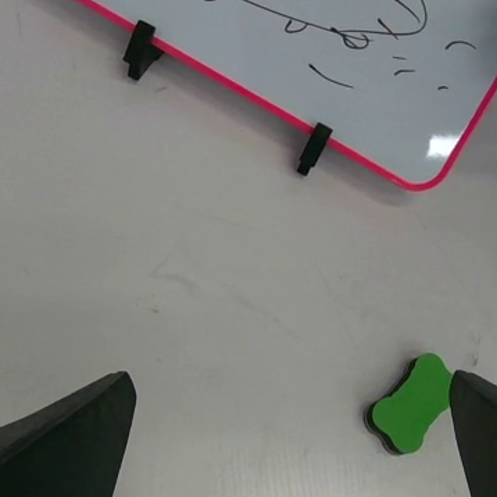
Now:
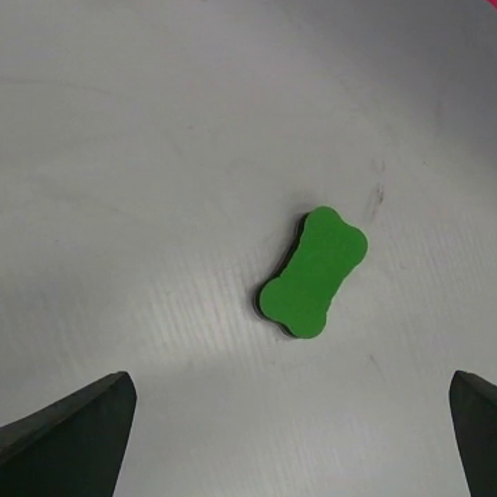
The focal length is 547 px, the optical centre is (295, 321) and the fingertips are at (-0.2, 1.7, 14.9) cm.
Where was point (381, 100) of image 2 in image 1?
[482, 291]
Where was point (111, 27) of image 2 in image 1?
[301, 203]
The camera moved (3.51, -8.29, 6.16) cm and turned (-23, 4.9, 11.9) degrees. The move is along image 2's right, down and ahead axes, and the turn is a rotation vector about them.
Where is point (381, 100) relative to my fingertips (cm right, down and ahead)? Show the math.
Match in image 1: (482, 291)
Lens distortion: small
With the camera's turn undone = (482, 291) rotated by (23, -4.9, -11.9) degrees = (415, 19)
Shift in y = 19 − 100 = -81 px
Pixels from centre = 19 − 321 = -302 px
Depth = (focal length × move down − pixels from centre × move ahead) / shift = (547 × (-8.29) − (-302) × 6.16) / (-81) = (-4534.63 − (-1860.32)) / (-81) = -2674.31 / (-81) = 33.0 cm
Right of the camera = (x − centre x) × depth / focal length = (381 − 295) × 33.0 / 547 = 5.2 cm
Down from the camera = (y − centre y) × depth / focal length = (100 − 321) × 33.0 / 547 = -13.3 cm
Offset = (right, down, depth) − fingertips = (5.2, -13.3, 33.0) − (-0.2, 1.7, 14.9) = (5.4, -15.0, 18.1) cm
Between the fingers? no
